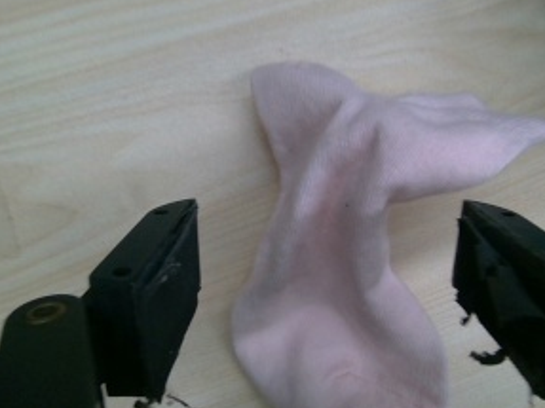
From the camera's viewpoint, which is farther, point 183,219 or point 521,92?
point 521,92

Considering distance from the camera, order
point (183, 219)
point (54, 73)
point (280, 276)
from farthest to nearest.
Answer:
point (54, 73)
point (280, 276)
point (183, 219)

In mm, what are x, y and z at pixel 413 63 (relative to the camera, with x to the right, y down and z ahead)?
(60, -60, 172)

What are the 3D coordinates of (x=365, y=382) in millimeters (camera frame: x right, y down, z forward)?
(34, 66, 149)

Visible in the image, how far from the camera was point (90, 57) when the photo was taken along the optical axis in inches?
6.61

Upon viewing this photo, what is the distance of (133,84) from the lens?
0.167 metres

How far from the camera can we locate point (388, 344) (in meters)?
0.142

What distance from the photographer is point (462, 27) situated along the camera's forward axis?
0.175 metres

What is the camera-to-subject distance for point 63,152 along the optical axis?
0.164 meters

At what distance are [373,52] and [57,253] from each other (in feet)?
0.490

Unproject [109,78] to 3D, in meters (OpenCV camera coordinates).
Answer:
(-0.065, -0.050, 0.167)

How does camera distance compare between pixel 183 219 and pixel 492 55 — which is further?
pixel 492 55

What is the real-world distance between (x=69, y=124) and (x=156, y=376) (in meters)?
0.124

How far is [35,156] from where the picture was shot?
16.3 centimetres

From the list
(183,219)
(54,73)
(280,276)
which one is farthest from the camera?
(54,73)

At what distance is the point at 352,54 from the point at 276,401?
0.468ft

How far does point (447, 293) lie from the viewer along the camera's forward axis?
0.534 ft

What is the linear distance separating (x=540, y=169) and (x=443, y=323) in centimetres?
7.8

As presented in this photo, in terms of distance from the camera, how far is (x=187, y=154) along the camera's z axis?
0.165 m

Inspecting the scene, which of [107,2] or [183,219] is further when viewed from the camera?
[107,2]

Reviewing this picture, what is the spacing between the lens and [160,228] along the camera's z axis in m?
0.088

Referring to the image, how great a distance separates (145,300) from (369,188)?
0.068m
